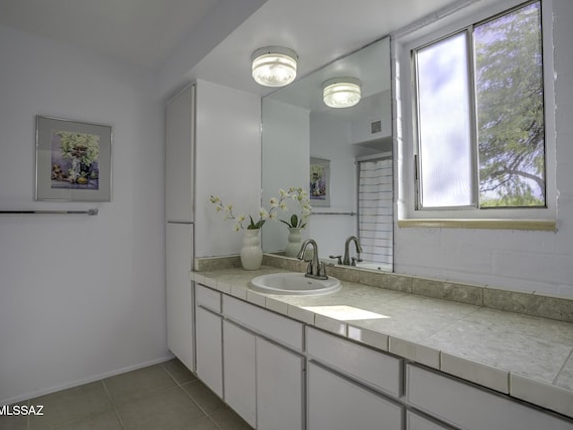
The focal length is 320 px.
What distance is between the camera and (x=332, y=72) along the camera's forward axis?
1960 mm

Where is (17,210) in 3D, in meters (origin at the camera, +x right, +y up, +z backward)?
(-1.71, 0.03, -1.97)

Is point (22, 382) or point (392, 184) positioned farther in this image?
point (22, 382)

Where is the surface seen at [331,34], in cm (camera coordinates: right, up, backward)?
(23, 92, -162)

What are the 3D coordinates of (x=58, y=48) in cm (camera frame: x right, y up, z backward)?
(-157, 115, -214)

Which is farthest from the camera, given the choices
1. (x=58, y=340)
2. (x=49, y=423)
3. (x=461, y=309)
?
(x=58, y=340)

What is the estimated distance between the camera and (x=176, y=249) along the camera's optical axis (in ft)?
7.87

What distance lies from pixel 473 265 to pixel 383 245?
442 millimetres

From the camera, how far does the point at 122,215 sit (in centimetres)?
240

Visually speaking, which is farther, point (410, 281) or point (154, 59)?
point (154, 59)

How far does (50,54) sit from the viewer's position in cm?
211

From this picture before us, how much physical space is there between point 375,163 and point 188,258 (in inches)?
55.2

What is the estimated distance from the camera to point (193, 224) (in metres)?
2.19

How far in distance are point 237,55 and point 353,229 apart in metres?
1.21

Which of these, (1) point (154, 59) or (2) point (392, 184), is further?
(1) point (154, 59)

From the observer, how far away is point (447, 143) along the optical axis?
1519 mm

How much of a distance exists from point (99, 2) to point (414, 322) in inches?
87.1

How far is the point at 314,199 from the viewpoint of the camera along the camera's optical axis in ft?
7.08

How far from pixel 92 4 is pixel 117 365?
2393mm

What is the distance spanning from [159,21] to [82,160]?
3.57ft

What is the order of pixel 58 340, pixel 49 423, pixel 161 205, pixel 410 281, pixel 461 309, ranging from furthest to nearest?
1. pixel 161 205
2. pixel 58 340
3. pixel 49 423
4. pixel 410 281
5. pixel 461 309

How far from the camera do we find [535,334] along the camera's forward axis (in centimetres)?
98

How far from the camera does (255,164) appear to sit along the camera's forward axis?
8.10ft
